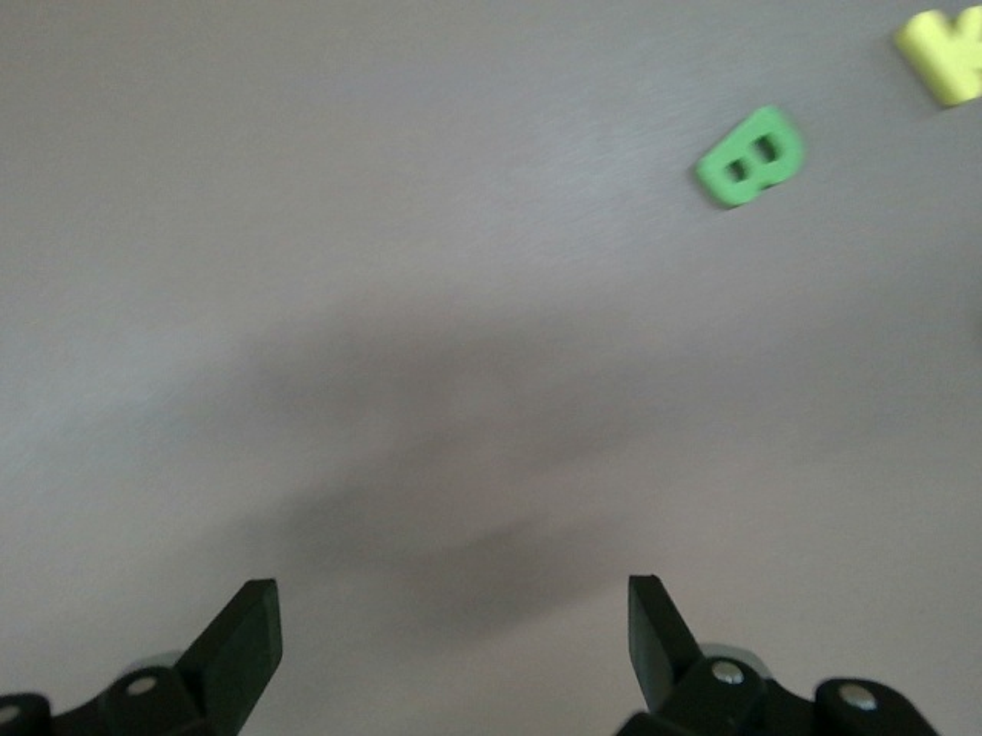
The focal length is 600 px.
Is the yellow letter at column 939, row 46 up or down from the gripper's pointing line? up
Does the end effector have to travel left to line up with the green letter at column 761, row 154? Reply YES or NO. NO.
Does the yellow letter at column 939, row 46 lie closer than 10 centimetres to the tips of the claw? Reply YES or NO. NO.
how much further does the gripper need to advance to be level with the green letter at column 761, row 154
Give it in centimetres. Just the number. 5.4
